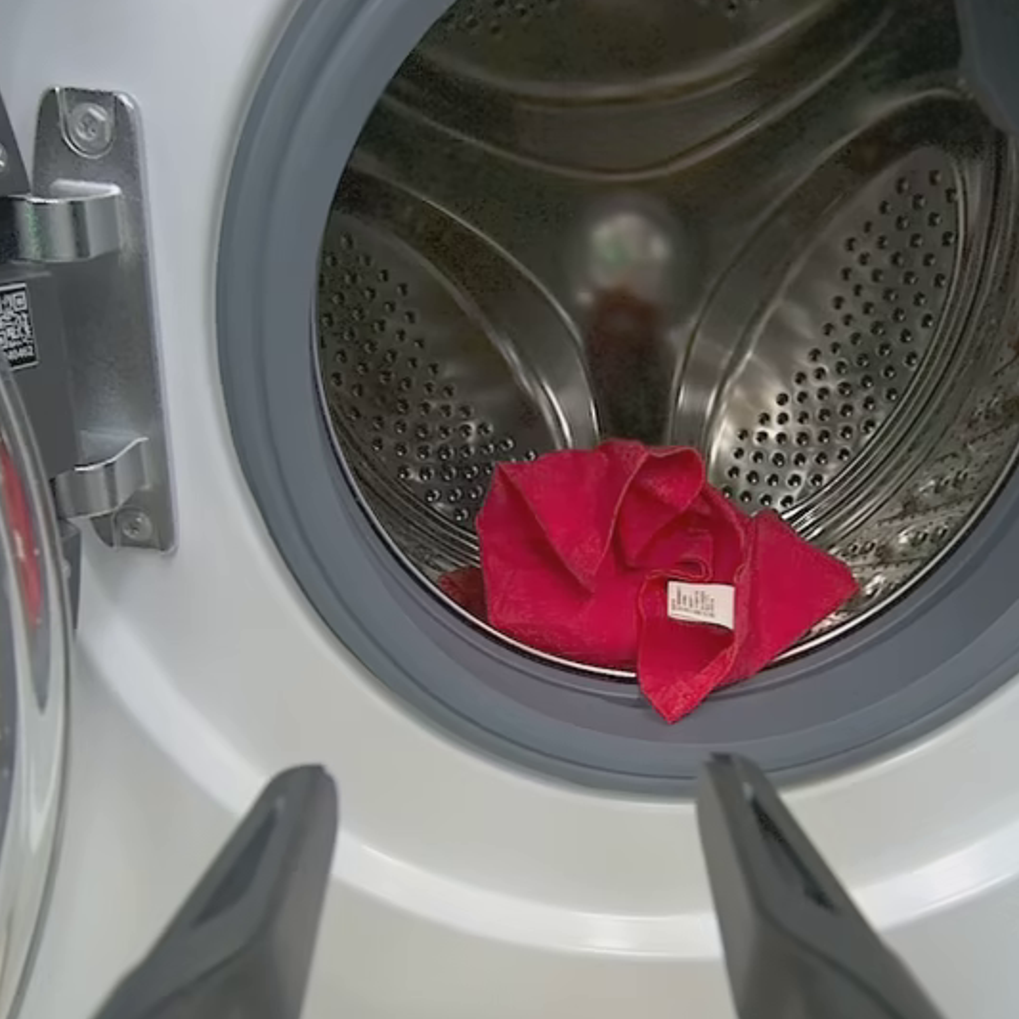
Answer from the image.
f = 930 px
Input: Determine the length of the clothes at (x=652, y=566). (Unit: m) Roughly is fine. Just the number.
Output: 0.16
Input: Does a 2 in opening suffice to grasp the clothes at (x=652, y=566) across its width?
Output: Nope
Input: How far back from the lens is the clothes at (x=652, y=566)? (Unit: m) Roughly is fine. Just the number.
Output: 0.43
